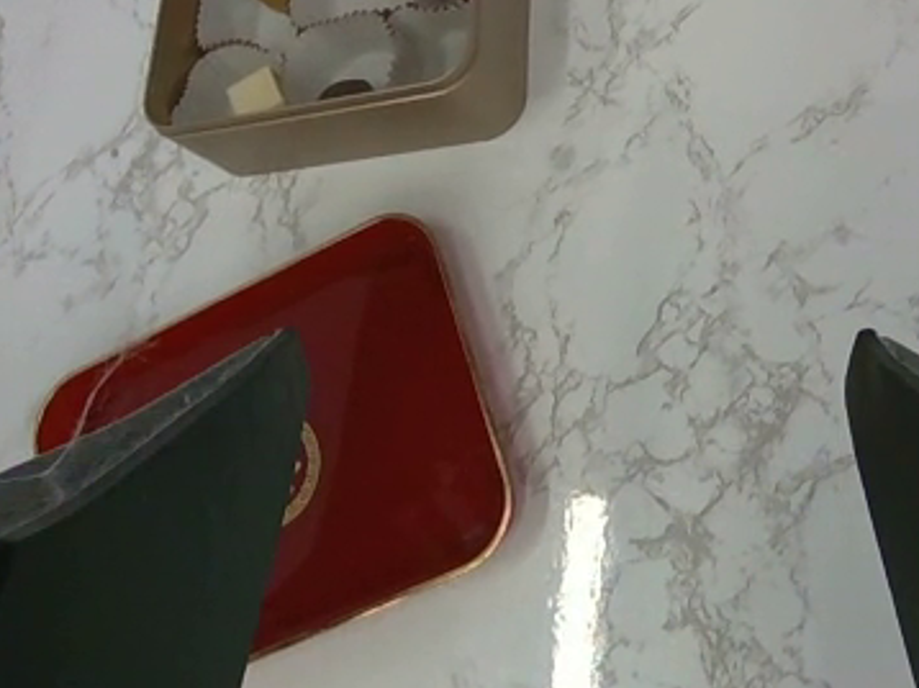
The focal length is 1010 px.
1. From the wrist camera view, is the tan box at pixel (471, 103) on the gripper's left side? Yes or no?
Yes
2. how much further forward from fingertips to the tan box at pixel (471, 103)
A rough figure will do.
26 cm more.
